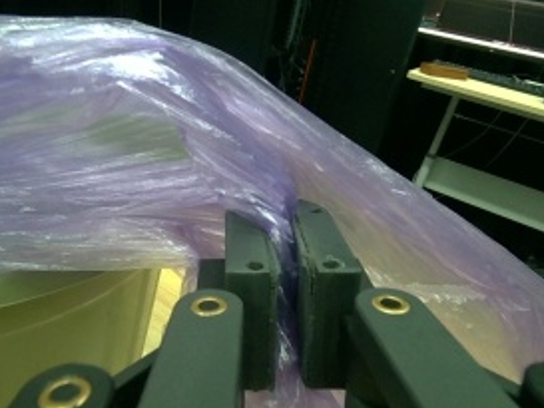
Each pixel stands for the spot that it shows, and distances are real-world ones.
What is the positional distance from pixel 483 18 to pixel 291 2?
79.0 centimetres

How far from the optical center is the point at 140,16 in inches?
57.25

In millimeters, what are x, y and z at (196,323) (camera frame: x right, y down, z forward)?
(-12, 18, 65)

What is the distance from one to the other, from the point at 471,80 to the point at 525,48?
30.7 centimetres

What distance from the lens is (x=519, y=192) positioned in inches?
70.73

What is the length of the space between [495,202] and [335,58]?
88.5 centimetres

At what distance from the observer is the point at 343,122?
188.1 cm

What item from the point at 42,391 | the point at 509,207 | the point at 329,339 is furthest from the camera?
the point at 509,207

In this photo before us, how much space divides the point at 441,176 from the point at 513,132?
1.039 feet

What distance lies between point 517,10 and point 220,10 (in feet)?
3.43

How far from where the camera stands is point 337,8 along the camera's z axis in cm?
188.4

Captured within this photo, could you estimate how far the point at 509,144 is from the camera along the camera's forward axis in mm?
1843

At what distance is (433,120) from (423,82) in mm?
410

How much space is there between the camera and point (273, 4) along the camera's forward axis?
58.34 inches

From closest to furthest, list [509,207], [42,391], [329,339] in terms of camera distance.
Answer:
[42,391], [329,339], [509,207]

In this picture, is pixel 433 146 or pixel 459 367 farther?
pixel 433 146

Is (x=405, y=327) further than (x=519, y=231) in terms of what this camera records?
No

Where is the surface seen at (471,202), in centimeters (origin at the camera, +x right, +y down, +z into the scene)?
(81.0, -0.9, 184.4)

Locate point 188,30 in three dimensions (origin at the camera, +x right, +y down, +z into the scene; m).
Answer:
(-0.305, -0.628, 1.541)

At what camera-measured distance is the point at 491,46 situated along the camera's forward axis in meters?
1.63

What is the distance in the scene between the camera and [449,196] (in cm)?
187.0

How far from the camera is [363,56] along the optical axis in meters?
1.74
